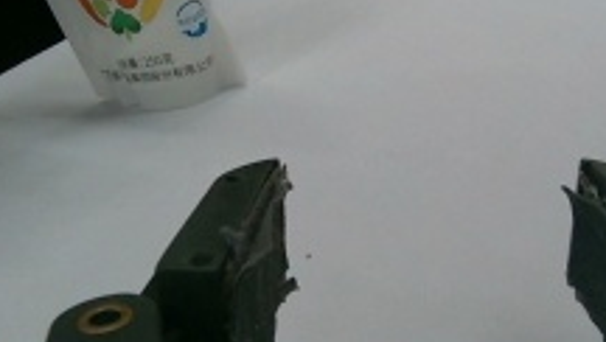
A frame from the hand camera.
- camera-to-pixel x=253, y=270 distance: 3.2 inches.
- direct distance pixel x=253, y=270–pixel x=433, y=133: 6.8 inches.
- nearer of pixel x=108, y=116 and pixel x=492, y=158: Pixel x=492, y=158.
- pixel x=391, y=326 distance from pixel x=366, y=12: 9.6 inches.
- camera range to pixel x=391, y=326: 6.6 inches.
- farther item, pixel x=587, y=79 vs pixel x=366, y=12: Pixel x=366, y=12.
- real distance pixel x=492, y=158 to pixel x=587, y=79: 2.6 inches.
